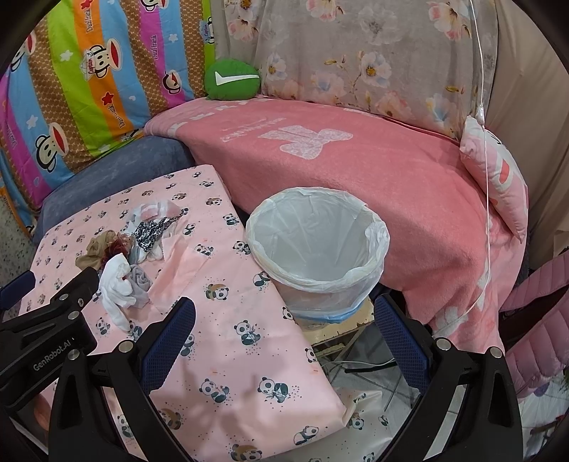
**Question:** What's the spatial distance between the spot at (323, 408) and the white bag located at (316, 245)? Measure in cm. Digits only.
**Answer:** 39.7

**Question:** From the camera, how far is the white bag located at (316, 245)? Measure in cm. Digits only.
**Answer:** 54.7

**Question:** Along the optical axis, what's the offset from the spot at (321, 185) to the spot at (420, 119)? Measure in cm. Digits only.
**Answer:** 25.0

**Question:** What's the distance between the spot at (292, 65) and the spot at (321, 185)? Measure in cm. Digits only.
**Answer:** 90.6

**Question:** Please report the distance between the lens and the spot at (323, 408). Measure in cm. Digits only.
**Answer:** 19.3

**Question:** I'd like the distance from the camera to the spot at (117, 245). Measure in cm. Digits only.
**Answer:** 29.4

